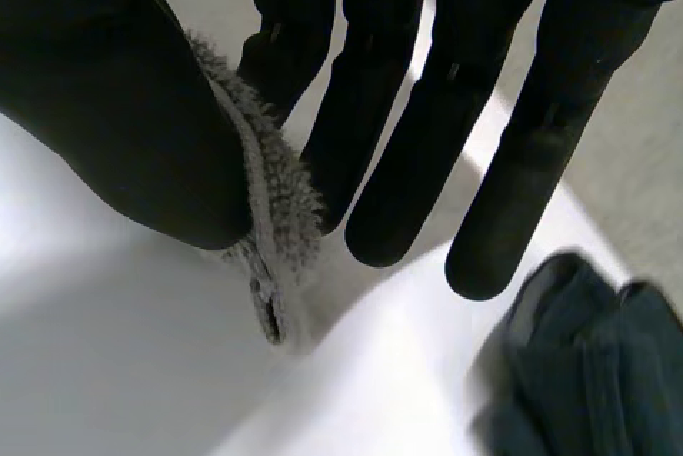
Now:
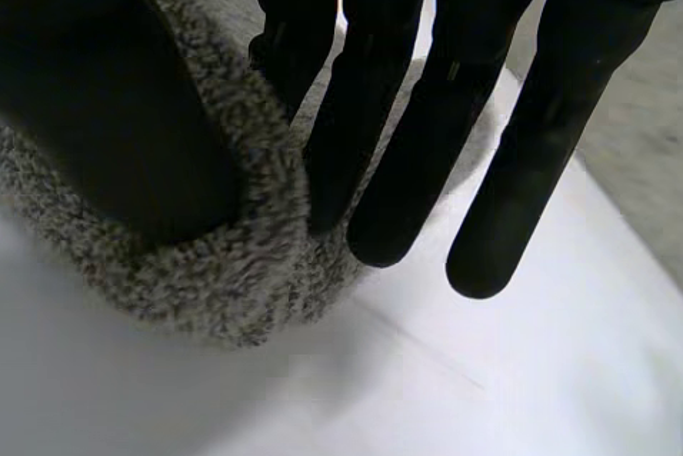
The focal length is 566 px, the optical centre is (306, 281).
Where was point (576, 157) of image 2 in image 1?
hidden
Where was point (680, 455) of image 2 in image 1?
[502, 304]
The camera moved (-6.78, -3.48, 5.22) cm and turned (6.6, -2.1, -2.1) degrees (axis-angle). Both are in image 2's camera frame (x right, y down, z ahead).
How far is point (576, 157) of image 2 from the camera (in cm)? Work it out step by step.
In image 1: hidden, so can't triangulate
Depth by eye ≈ 60.7 cm
